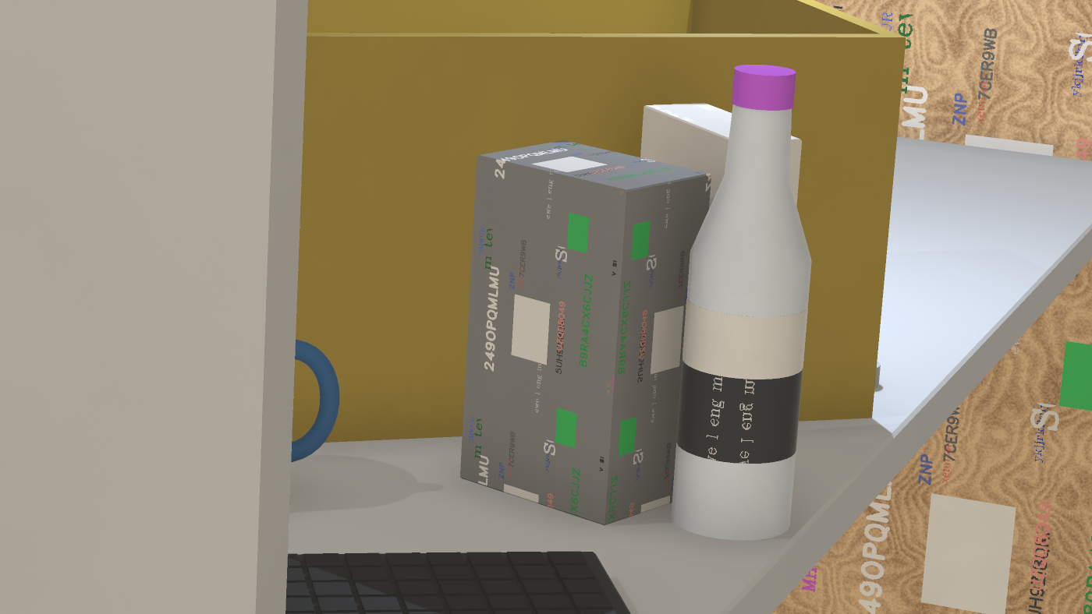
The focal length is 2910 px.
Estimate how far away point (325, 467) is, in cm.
151.5
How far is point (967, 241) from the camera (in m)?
2.110
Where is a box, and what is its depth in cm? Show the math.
Location: (578, 326)
Endpoints: (552, 507), (597, 148)
Size in pixels = sqrt((597 - 552)**2 + (507 - 148)**2) = 362 px
True size ~ 18.4 cm
Depth = focal length * true size / size in pixels = 2910 * 18.4 / 362 = 147.9 cm
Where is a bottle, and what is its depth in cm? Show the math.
Location: (745, 329)
Endpoints: (729, 539), (765, 65)
Size in pixels = sqrt((765 - 729)**2 + (539 - 65)**2) = 475 px
True size ~ 23.5 cm
Depth = focal length * true size / size in pixels = 2910 * 23.5 / 475 = 144.0 cm
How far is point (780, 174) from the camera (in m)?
1.412
